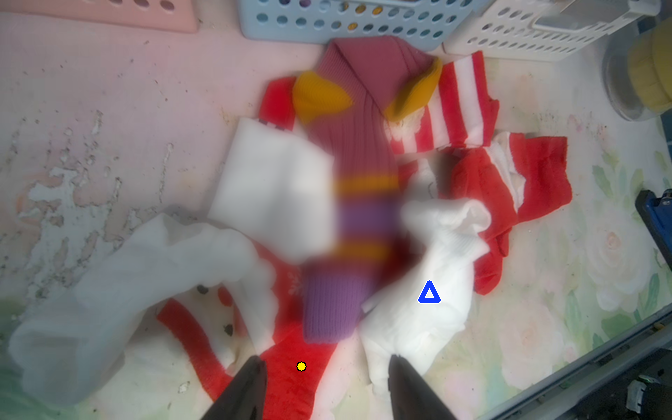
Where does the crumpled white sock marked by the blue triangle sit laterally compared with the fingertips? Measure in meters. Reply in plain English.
The side offset from the fingertips to the crumpled white sock marked by the blue triangle works out to 0.059 m right.

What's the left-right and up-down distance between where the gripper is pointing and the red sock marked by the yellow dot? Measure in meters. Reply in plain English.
Along its own axes, the gripper should go toward the red sock marked by the yellow dot by 0.020 m left and 0.076 m down.

